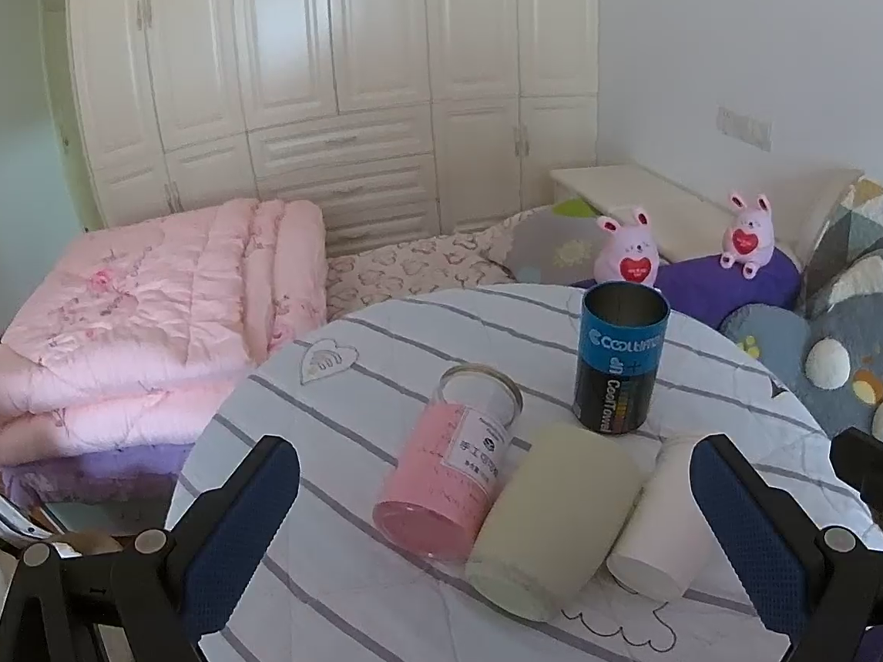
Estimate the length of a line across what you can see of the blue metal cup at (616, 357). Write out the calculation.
Actual size ~ 6.0 cm
Opposite edges: (578, 350), (658, 366)
Apparent size = sqrt((658 - 578)**2 + (366 - 350)**2) = 82 px
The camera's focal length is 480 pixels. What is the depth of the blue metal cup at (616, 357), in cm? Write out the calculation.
Distance = focal length * actual size / apparent size = 480 * 6.0 / 82 = 35.1 cm
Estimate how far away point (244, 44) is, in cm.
151.7
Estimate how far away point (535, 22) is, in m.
1.821
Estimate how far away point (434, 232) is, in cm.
216.0
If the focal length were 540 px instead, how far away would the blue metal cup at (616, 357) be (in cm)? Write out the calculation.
Distance = focal length * actual size / apparent size = 540 * 6.0 / 82 = 39.5 cm
